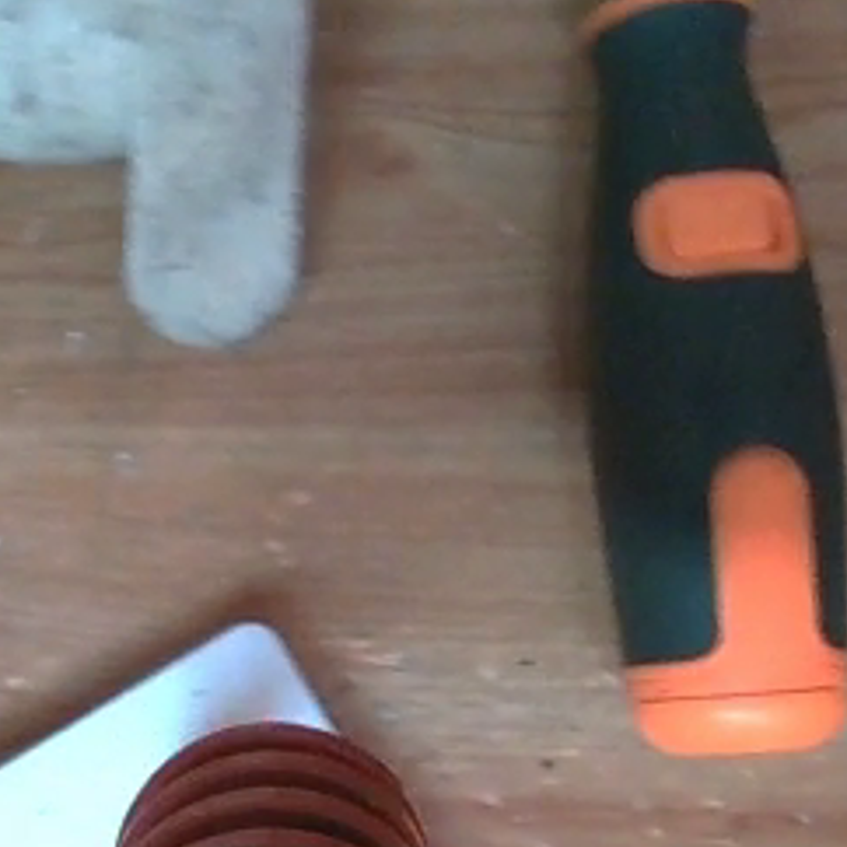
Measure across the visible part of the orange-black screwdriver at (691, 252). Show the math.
Physical size ≈ 3.0 cm
Endpoints: (593, 263), (802, 241)
Size in the image = √((802 - 593)² + (263 - 241)²) = 210 px
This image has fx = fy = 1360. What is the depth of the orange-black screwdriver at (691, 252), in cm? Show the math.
Depth = focal length × physical size / size in the image = 1360 × 3.0 / 210 = 19.4 cm
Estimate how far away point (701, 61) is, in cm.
20.5
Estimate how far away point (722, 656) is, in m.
0.20
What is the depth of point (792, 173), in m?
0.23
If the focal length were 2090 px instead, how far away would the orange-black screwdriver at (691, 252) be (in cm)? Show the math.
Depth = focal length × physical size / size in the image = 2090 × 3.0 / 210 = 29.9 cm
